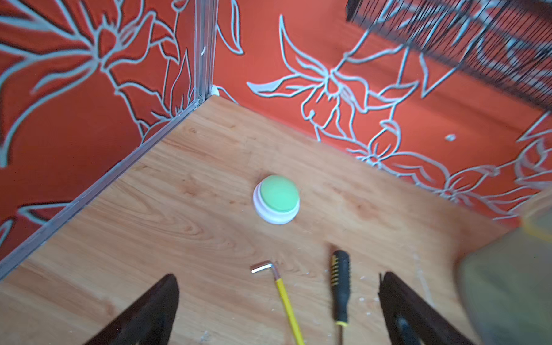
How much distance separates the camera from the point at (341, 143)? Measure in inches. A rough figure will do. 21 in, roughly.
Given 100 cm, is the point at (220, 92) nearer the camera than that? Yes
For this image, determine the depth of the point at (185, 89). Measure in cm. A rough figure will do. Roughly 46 cm.
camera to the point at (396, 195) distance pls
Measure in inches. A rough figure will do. Depth: 20 in.
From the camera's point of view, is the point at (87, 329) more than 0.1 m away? Yes
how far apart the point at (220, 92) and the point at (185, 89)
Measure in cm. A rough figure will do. Roughly 10 cm.
